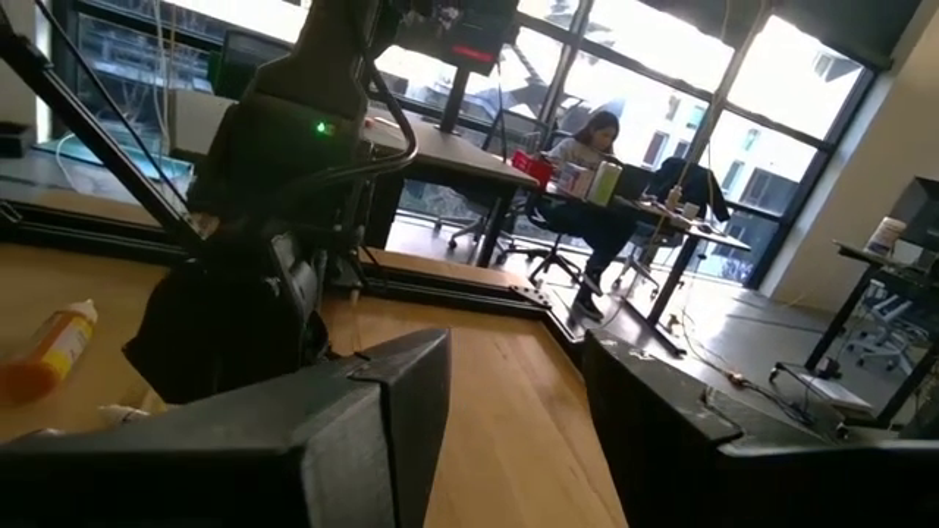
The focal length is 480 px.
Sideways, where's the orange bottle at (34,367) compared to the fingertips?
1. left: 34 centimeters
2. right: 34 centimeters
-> 1
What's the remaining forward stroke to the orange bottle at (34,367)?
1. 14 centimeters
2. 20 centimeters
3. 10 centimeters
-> 2
